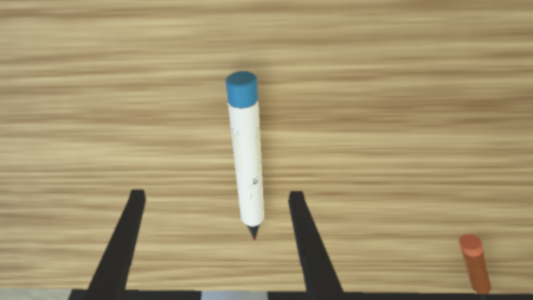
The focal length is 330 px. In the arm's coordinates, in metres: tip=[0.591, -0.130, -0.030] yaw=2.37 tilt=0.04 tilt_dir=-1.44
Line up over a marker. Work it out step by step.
Marker: pixel (246, 146)
Spot straight below the gripper: (221, 112)
Error right in the picture ≈ 0.015 m
Error up in the picture ≈ -0.012 m
Picture right, in the arm's axes = (cos(yaw), sin(yaw)) = (cos(2.37), sin(2.37)) = (-0.717, 0.697)
Picture up, in the arm's axes = (-sin(yaw), cos(yaw)) = (-0.697, -0.717)
Move = error right × picture right + error up × picture up = 0.015 × (-0.717, 0.697) + (-0.012) × (-0.697, -0.717) = (-0.002, 0.019) m
Goal = tip + move = (0.591, -0.130) + (-0.002, 0.019) = (0.589, -0.111) m
Distance to move = √((-0.002)² + 0.019²) = 0.019 m
Already lined up (within 0.02 m)? 0.019 < 0.02, so yes
